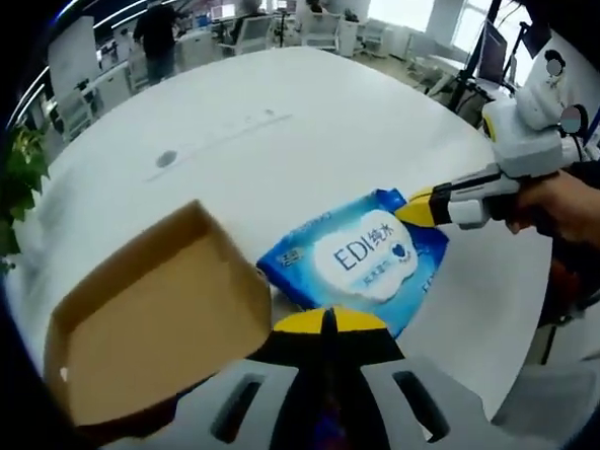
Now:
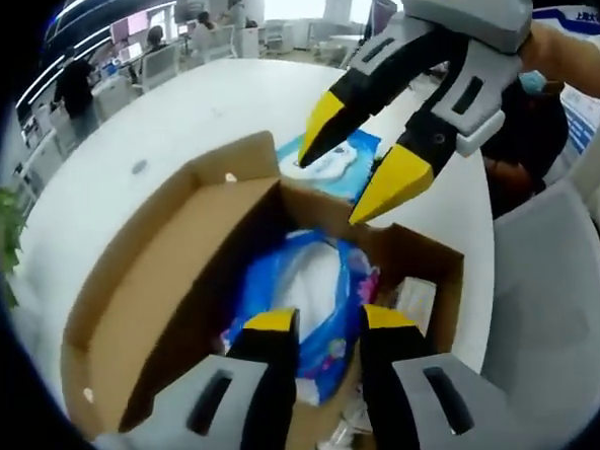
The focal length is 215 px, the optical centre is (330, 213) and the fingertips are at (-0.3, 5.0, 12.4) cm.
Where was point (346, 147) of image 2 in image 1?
[408, 247]
